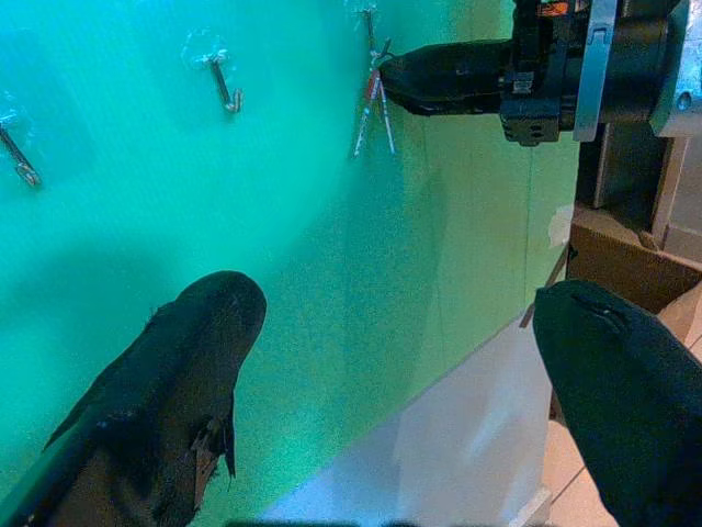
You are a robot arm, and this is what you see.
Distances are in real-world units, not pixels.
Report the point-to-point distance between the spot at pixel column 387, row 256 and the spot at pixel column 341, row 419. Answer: roughly 5.2 in
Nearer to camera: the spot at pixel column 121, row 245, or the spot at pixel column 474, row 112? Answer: the spot at pixel column 121, row 245
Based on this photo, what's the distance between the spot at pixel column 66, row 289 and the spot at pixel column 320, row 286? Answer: roughly 5.4 in
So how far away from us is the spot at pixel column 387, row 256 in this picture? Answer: roughly 12.3 in
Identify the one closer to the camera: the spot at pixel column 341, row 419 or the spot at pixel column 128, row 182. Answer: the spot at pixel column 128, row 182
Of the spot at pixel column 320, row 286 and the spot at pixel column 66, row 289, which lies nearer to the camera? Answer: the spot at pixel column 66, row 289
